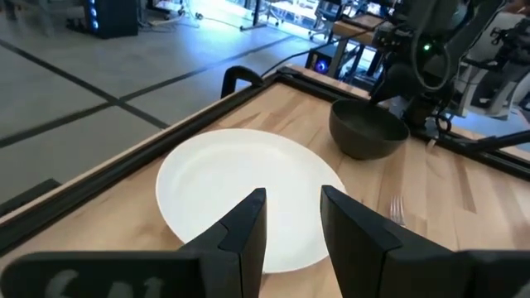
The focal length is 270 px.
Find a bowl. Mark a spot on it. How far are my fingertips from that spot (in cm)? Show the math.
Where the fingertips would meet: pixel (292, 199), depth ≈ 11.0 cm
Bowl: pixel (368, 144), depth ≈ 44.8 cm
Ahead = object depth − fingertip depth = 44.8 − 11.0 = 33.8 cm
Right of the fingertips ≈ 16.0 cm
Down from the fingertips ≈ -3.2 cm
Straight-line distance = √(ahead² + right² + down²) = √(33.8² + 16.0² + (-3.2)²) = 37.5 cm
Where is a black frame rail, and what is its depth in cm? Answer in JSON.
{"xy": [28, 223], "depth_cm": 25.9}
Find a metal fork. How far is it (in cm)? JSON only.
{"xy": [396, 203], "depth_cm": 42.8}
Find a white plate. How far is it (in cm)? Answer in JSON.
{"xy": [228, 161], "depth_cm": 40.8}
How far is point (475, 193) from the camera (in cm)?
50.2
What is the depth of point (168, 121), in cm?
184.5
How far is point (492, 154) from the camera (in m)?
0.62
